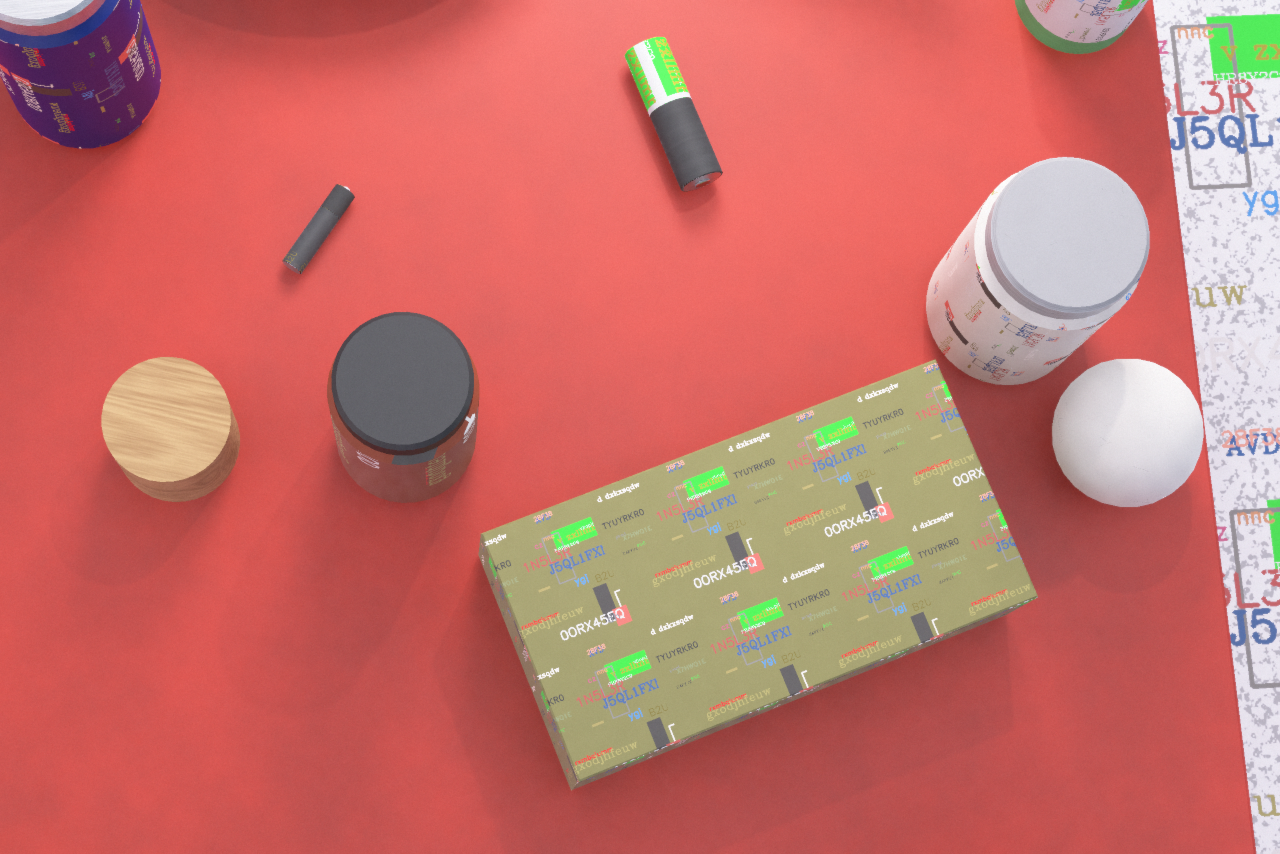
1. depth of the jar near (1038, 270)
(in mm) Format: JSON
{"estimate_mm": 997}
2. depth of the ball near (1127, 432)
(in mm) Format: JSON
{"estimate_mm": 1053}
3. depth of the box near (753, 572)
(in mm) Format: JSON
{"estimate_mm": 1031}
4. depth of the spot at pixel (758, 539)
(in mm) Format: JSON
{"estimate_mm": 1034}
5. depth of the spot at pixel (1075, 810)
(in mm) Format: JSON
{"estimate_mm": 1082}
6. depth of the spot at pixel (236, 1)
(in mm) Format: JSON
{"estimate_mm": 1128}
7. What's the straight distance from the box near (753, 572) over to the spot at pixel (371, 300)? (in mm) Format: JSON
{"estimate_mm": 221}
8. From where this photo was taken, how far away is the spot at pixel (783, 118)? (in mm) Format: JSON
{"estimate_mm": 1138}
